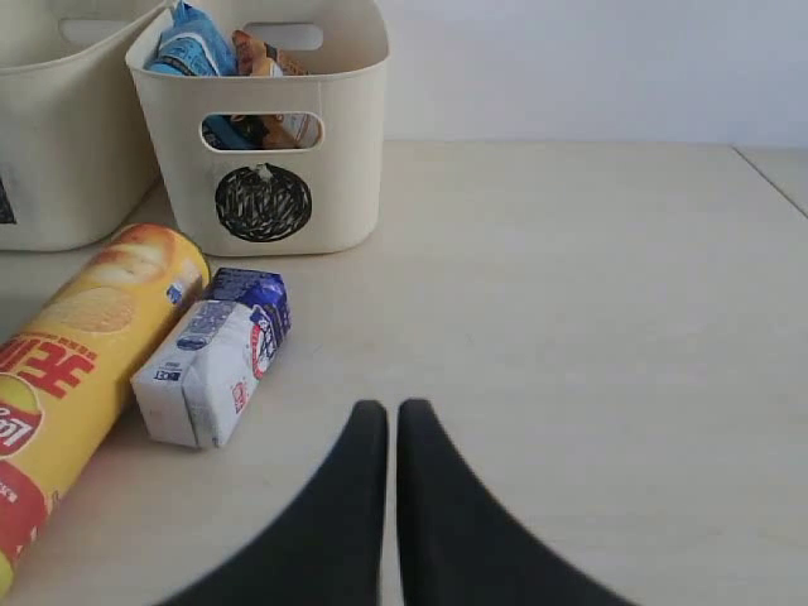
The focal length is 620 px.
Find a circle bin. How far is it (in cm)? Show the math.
Position in the image: (330, 179)
Opposite edges: (149, 128), (383, 128)
Size in the image = 383 - 149 = 234 px
Actual size ≈ 15.8 cm
Depth = focal length * actual size / size in the image = 620 * 15.8 / 234 = 41.9 cm
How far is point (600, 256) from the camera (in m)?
0.491
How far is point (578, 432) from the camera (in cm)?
34.6
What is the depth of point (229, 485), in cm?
31.4
